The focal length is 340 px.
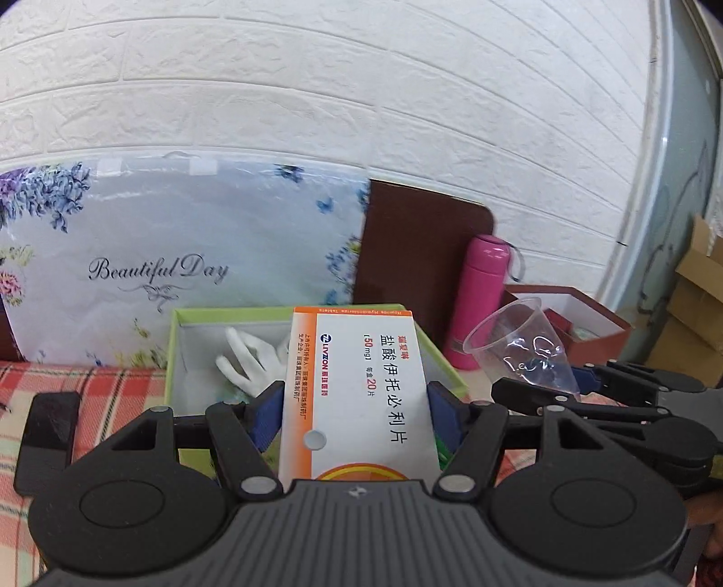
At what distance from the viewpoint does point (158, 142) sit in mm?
279

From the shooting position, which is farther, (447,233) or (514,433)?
(447,233)

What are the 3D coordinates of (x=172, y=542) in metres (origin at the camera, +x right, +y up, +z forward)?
(-0.031, -0.040, 0.040)

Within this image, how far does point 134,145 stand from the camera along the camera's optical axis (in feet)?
0.89

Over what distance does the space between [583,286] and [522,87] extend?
0.49 m

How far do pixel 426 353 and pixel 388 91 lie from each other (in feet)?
1.02

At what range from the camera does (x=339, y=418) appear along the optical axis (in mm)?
127

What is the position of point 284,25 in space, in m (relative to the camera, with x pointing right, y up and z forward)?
(-0.077, 0.300, 0.259)

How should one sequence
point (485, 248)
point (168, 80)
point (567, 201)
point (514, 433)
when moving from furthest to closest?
point (567, 201) > point (485, 248) > point (168, 80) > point (514, 433)

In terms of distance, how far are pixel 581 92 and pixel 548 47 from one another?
11.9 centimetres

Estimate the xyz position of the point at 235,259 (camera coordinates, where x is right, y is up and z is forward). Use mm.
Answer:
(-133, 50, 351)

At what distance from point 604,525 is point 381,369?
0.11 m

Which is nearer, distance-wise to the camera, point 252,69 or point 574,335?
point 252,69

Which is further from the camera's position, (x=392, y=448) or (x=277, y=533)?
(x=392, y=448)

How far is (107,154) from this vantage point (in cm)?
25.9

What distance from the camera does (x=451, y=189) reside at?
42.9cm

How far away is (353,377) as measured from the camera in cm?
14.1

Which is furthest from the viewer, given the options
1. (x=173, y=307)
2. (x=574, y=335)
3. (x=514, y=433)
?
(x=574, y=335)

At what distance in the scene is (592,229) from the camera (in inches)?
22.97

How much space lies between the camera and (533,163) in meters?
0.45

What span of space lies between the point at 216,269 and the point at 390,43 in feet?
1.10

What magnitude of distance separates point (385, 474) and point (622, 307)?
3.306 feet

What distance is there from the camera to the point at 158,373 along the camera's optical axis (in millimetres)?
363
